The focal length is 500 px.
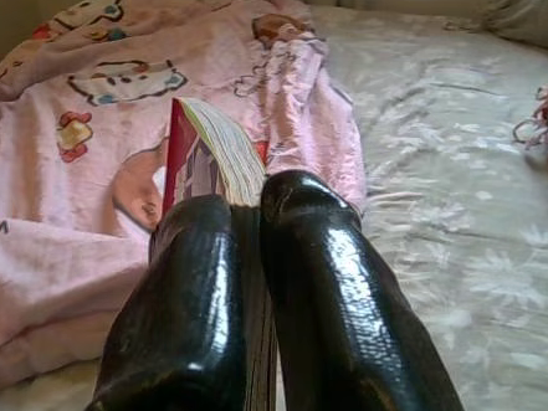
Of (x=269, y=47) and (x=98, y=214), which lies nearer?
(x=98, y=214)

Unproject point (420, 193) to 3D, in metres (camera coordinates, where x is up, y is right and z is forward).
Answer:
(0.017, 0.205, 0.724)

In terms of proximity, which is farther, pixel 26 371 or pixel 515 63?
pixel 515 63

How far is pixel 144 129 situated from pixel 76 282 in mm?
376

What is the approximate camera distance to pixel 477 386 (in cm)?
48.9

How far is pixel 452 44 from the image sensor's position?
1166 mm

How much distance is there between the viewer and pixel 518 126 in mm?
870

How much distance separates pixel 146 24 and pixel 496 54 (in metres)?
0.765

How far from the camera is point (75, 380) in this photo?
17.46 inches

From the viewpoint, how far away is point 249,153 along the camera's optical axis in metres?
0.129

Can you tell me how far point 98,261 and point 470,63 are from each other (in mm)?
923

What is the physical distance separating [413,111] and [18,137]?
0.667m

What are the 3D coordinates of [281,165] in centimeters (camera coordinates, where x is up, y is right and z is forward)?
(5.5, 0.8, 69.0)

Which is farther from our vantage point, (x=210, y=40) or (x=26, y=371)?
(x=210, y=40)

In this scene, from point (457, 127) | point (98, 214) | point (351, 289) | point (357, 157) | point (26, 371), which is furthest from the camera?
point (457, 127)

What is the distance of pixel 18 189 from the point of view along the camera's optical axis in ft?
2.028

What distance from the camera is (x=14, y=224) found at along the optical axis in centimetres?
48.2

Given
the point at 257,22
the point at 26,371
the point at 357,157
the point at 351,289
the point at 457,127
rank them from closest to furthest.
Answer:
the point at 351,289, the point at 26,371, the point at 357,157, the point at 457,127, the point at 257,22

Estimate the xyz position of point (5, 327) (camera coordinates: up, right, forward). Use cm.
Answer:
(-11.0, -24.1, 42.3)

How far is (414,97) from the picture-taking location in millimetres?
956

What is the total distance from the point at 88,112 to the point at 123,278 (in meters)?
0.442

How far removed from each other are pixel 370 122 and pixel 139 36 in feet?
1.664

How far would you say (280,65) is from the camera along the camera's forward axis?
0.911 meters
